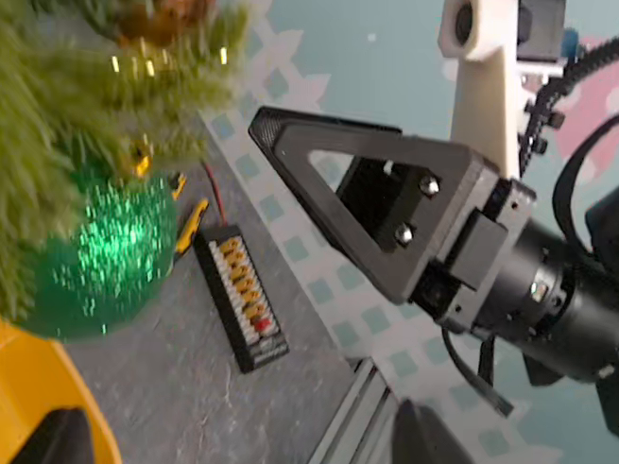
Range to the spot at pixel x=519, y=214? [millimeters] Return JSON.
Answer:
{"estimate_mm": 281}
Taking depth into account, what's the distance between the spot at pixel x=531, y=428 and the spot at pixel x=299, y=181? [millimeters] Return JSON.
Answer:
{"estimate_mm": 590}
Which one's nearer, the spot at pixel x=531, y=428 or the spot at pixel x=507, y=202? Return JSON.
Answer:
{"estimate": "spot at pixel x=507, y=202"}
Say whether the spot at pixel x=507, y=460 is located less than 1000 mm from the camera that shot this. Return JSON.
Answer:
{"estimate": true}
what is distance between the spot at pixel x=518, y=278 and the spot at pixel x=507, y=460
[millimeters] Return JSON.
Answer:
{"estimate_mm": 569}
